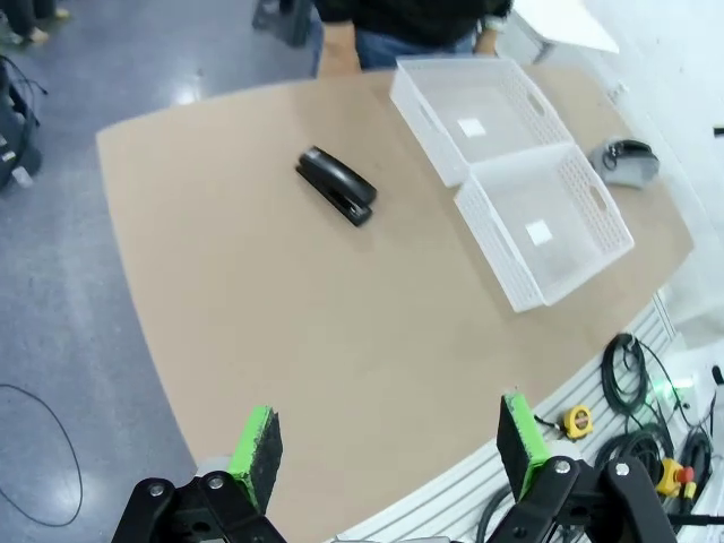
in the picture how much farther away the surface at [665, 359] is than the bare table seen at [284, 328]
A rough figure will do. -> The surface at [665, 359] is farther by 379 mm.
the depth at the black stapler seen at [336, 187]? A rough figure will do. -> 504 mm or so.
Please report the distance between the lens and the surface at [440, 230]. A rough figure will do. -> 578 mm.
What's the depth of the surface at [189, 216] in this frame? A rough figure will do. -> The surface at [189, 216] sits about 470 mm away.
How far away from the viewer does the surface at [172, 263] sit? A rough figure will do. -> Depth: 446 mm.
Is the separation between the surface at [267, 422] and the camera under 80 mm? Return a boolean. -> false
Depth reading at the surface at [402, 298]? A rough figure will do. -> 524 mm, roughly.
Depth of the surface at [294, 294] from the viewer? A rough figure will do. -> I'd estimate 482 mm.
